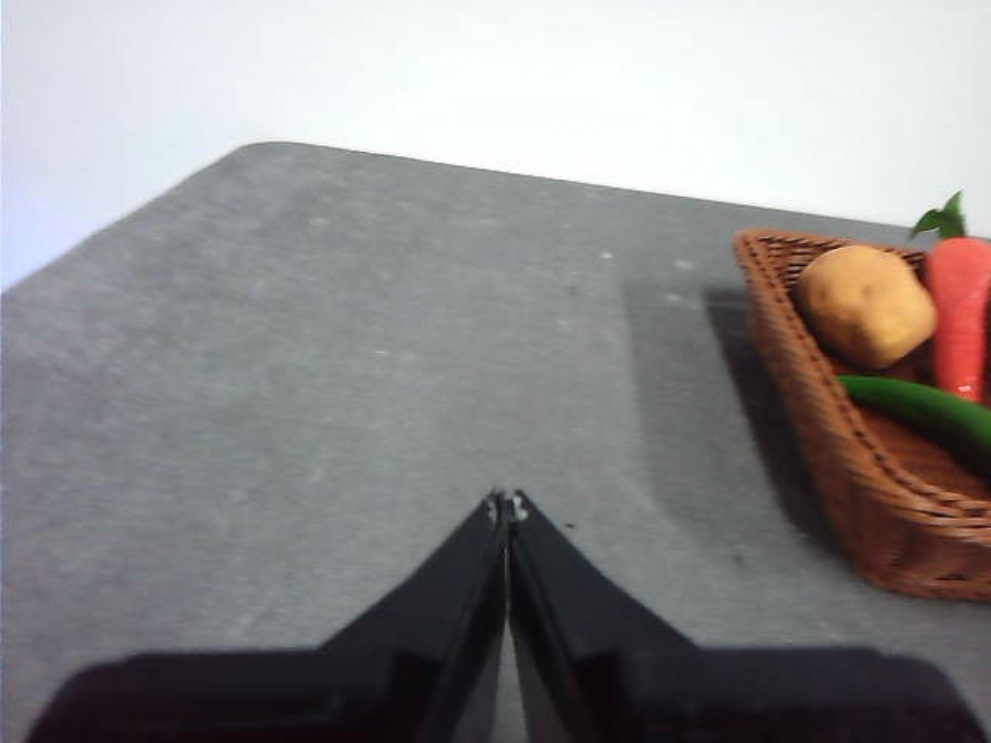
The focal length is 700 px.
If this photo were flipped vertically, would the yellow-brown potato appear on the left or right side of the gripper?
right
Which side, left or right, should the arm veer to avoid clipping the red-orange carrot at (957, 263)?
left
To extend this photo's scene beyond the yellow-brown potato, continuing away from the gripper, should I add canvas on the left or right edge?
right
